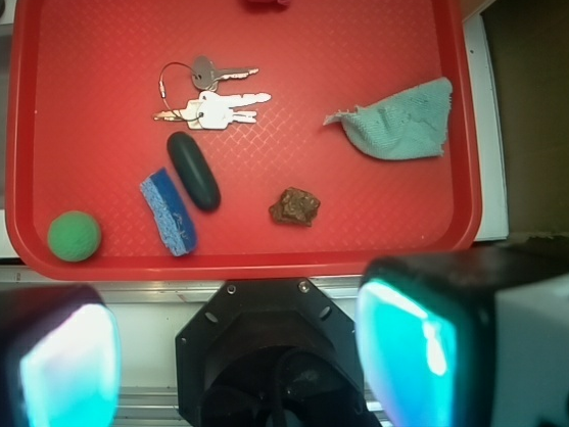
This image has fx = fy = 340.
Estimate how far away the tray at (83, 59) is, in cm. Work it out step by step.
Actual size ≈ 42.7 cm
Edges: (8, 113), (472, 108)
Size in pixels = √((472 - 8)² + (113 - 108)²) = 464 px
Distance = focal length × actual size / size in pixels = 340 × 42.7 / 464 = 31.3 cm
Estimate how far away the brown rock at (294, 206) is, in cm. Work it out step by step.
Actual size ≈ 3.2 cm
Edges: (290, 224), (299, 189)
Size in pixels = √((299 - 290)² + (224 - 189)²) = 36 px
Distance = focal length × actual size / size in pixels = 340 × 3.2 / 36 = 30.2 cm
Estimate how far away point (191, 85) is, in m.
0.316
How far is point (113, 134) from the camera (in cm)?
31.1
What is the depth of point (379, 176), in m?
0.312
